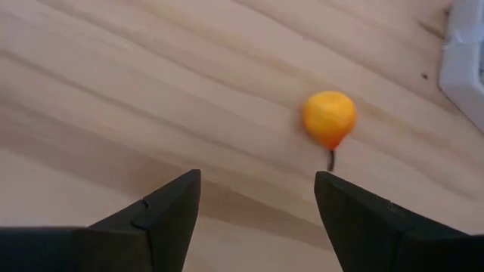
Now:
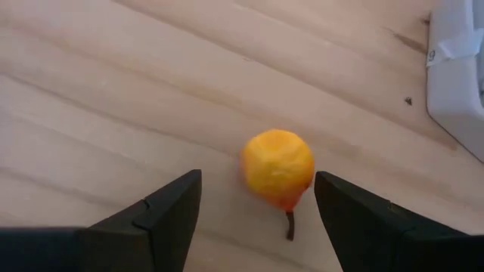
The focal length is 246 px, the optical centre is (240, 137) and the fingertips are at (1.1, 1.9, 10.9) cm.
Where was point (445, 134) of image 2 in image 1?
[450, 103]
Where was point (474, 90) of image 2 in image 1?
[475, 70]
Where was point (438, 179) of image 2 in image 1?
[441, 136]
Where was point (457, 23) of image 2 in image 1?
[470, 17]
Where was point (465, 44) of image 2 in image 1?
[473, 33]
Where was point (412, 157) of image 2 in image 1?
[423, 119]
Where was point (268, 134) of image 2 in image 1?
[325, 94]
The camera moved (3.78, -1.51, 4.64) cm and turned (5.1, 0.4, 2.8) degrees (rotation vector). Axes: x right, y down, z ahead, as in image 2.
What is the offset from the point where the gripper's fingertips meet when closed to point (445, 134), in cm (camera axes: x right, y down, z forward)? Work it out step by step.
In image 1: (450, 103)
Lens distortion: small
Without the rotation = (450, 103) rotated by (-5.1, -0.4, -2.8) degrees = (444, 115)
Shift in y = 115 − 134 = -19 px
Pixels from centre = 115 − 137 = -22 px
Depth = (focal length × move down − pixels from centre × move ahead) / shift = (246 × (-1.51) − (-22) × 4.64) / (-19) = (-371.46 − (-102.08)) / (-19) = -269.38 / (-19) = 14.2 cm
Right of the camera ≈ 12.1 cm
Down from the camera ≈ -0.2 cm
Offset = (right, down, depth) − fingertips = (12.1, -0.2, 14.2) − (1.1, 1.9, 10.9) = (11.0, -2.1, 3.3) cm
Would closing now pinch that exact spot? no
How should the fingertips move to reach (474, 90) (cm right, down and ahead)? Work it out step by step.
In image 1: (475, 70)
Lens distortion: small
Without the rotation = (475, 70) rotated by (-5.1, -0.4, -2.8) degrees = (464, 82)
Shift in x = 464 − 474 = -10 px
Pixels from centre = 464 − 240 = 224 px
Depth = (focal length × move right − pixels from centre × move ahead) / shift = (246 × 3.78 − 224 × 4.64) / (-10) = (929.88 − 1039.36) / (-10) = -109.48 / (-10) = 10.9 cm
Right of the camera ≈ 10.5 cm
Down from the camera ≈ -2.2 cm
Offset = (right, down, depth) − fingertips = (10.5, -2.2, 10.9) − (1.1, 1.9, 10.9) = (9.4, -4.1, 0.0) cm
Would closing now pinch that exact spot? no
